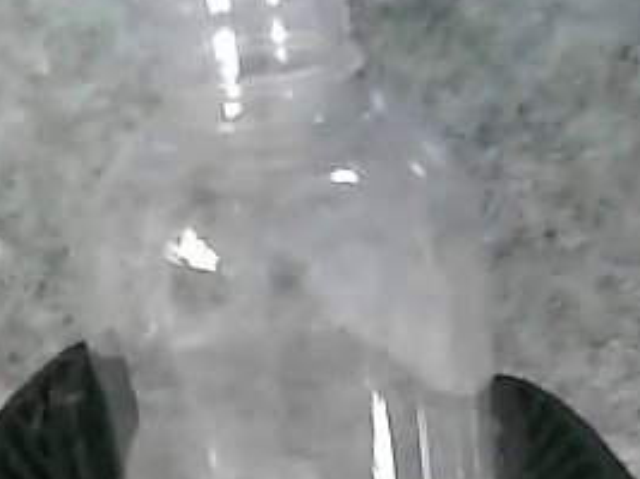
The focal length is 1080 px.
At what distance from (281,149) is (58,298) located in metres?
0.037

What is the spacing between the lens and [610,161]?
0.129 m

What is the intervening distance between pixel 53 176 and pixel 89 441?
34 millimetres

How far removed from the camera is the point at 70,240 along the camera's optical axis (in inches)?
5.21

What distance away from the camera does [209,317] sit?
0.416 ft

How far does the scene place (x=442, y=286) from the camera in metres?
0.129

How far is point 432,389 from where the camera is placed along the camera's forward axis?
13.2 centimetres

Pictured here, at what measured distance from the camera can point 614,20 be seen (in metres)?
0.122

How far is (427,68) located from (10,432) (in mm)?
60

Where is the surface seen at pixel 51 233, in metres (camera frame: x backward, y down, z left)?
(-0.133, -0.001, 0.033)

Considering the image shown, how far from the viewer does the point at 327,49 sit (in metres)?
0.117

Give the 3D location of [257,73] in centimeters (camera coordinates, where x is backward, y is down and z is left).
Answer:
(-11.5, -1.8, 0.7)

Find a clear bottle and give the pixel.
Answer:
(284, 360)

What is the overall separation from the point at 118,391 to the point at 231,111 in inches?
1.41

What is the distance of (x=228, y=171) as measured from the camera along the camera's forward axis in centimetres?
12.0
